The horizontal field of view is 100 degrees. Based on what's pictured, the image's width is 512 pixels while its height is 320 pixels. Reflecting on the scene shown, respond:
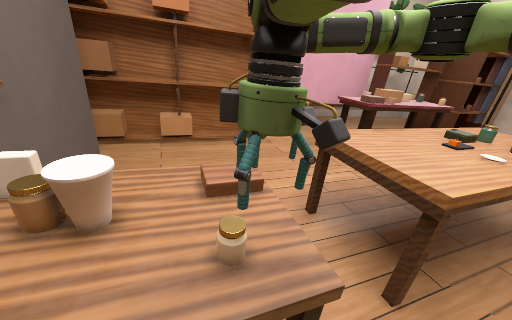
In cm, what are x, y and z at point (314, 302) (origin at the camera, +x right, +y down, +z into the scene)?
(13.3, 32.3, 49.2)

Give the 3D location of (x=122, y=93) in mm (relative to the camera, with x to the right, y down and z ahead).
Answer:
(-1736, -865, 2820)

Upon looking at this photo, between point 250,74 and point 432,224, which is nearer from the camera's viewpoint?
point 250,74

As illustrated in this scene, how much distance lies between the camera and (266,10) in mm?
185

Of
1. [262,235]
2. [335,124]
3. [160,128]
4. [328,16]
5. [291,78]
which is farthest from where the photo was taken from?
[160,128]

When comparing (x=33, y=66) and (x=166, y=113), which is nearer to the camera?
(x=33, y=66)

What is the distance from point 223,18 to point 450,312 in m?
3.51

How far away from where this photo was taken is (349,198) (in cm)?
213.6

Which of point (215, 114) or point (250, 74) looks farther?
point (215, 114)

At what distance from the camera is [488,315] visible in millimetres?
1178

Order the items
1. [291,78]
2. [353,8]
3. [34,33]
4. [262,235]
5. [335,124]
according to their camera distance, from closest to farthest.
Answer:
[335,124] < [291,78] < [262,235] < [34,33] < [353,8]

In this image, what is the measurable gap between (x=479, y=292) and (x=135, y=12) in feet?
12.89

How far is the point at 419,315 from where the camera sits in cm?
114.2

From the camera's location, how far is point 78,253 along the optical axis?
520 millimetres

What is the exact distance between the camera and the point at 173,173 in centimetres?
91.1

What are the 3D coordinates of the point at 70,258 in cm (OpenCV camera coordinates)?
(-43.2, 23.0, 50.6)

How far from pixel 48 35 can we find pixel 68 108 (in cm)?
53.1

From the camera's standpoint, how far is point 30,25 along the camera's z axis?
4.485ft

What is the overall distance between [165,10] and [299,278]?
10.146 ft

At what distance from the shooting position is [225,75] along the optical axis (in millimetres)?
3171

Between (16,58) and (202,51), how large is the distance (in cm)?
203.8

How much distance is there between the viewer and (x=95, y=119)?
2.56m

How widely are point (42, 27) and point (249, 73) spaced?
209.6 centimetres
